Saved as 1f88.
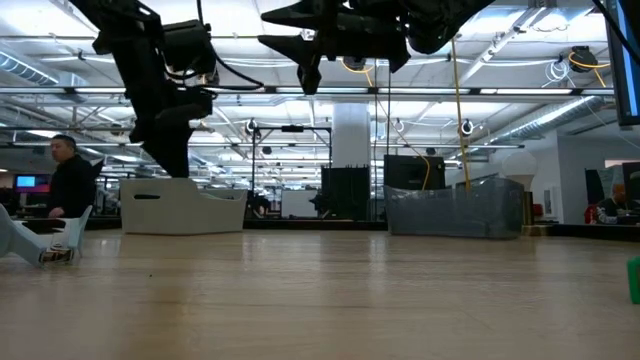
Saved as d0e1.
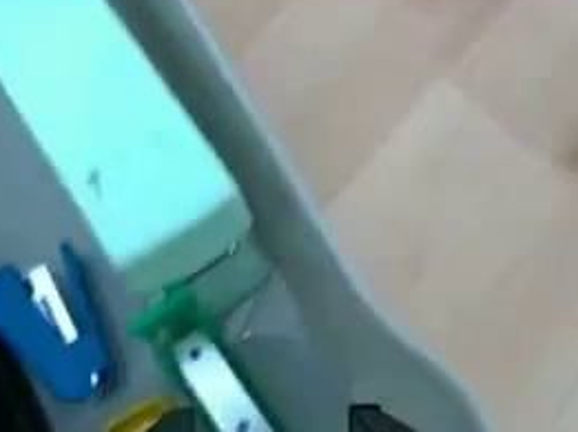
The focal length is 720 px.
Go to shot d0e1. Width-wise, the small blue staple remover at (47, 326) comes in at two centimetres.
